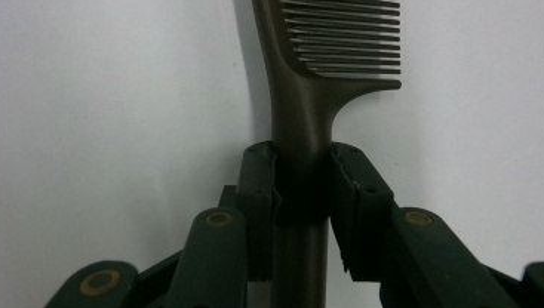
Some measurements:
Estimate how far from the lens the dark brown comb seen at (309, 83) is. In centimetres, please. 8.4
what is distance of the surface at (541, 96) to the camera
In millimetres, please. 136
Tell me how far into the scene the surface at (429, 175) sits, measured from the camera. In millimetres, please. 129
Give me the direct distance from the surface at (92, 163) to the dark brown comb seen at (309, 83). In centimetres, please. 6.8
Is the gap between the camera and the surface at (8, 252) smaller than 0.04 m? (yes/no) No.
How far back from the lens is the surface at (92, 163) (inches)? 3.8
